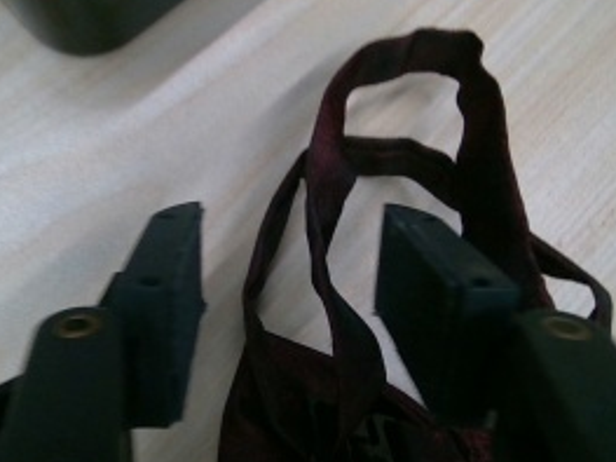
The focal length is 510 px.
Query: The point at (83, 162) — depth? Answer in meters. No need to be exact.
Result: 0.13 m
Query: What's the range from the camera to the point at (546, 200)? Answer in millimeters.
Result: 153 mm
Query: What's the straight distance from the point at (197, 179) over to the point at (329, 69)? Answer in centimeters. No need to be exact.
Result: 5 cm
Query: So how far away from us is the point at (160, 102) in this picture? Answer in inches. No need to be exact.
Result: 5 in
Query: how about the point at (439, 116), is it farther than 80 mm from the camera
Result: Yes
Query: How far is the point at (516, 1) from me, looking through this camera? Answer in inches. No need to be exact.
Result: 6 in
